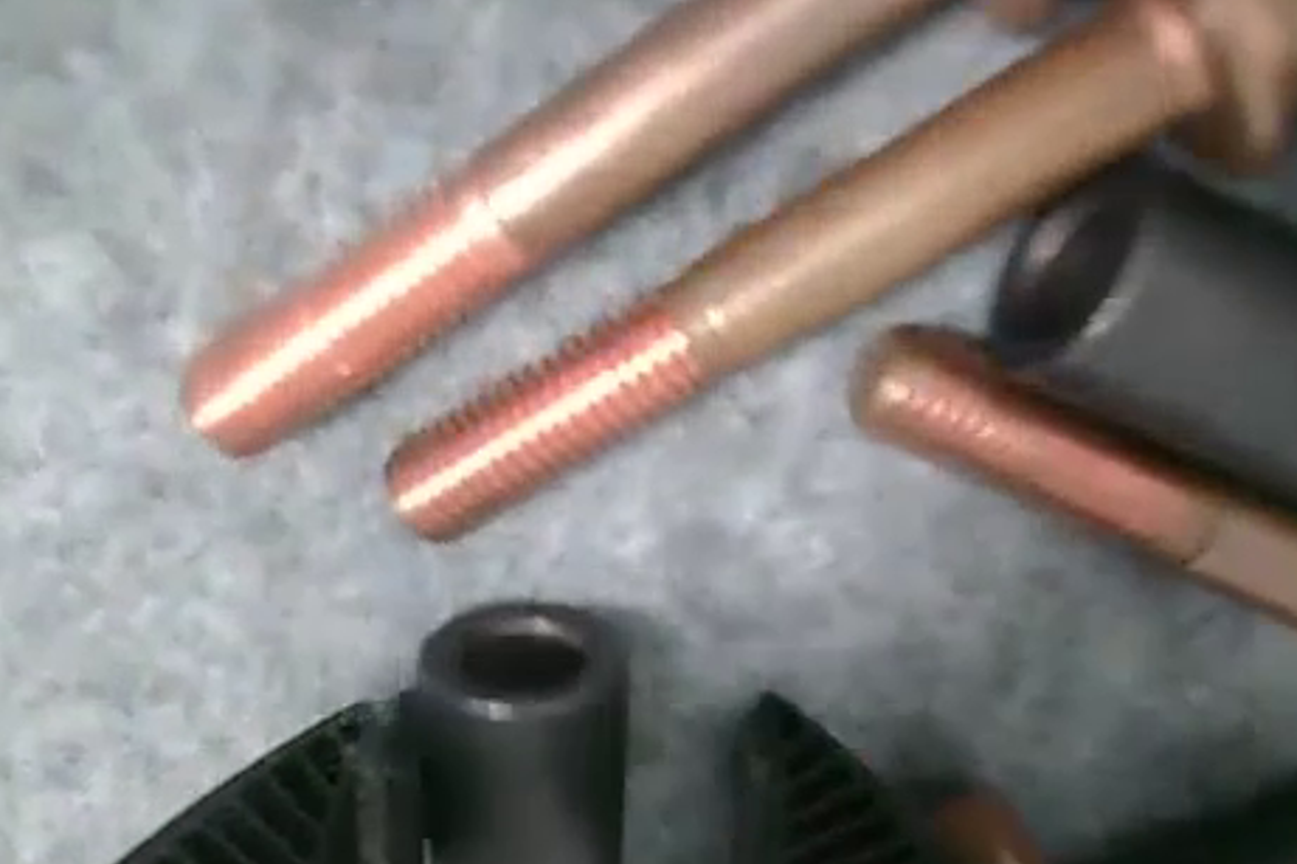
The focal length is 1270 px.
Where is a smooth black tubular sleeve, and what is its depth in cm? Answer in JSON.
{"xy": [1160, 305], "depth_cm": 9.1}
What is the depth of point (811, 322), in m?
0.10
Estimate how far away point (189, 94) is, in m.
0.10
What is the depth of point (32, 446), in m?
0.11
